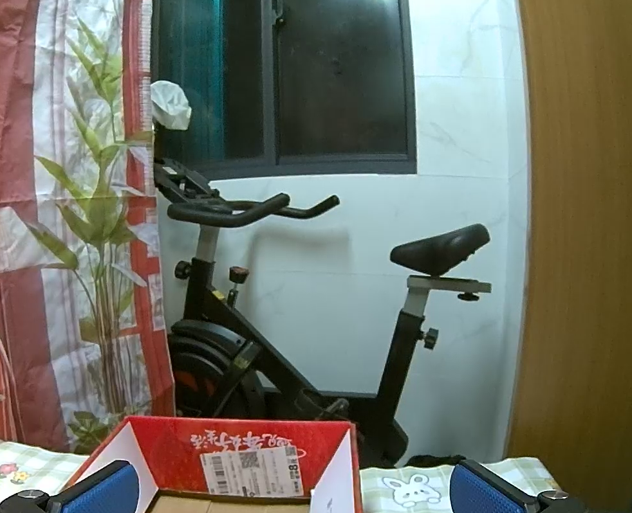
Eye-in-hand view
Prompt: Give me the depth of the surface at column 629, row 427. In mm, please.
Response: 703 millimetres.

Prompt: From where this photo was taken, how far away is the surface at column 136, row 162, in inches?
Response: 44.6 inches.

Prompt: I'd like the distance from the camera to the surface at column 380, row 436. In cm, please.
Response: 120.1 centimetres.

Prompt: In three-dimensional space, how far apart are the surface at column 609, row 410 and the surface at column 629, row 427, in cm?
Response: 5.8 centimetres.

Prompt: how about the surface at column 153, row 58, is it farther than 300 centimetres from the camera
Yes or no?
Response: No.

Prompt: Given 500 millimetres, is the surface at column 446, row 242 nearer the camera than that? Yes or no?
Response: No.

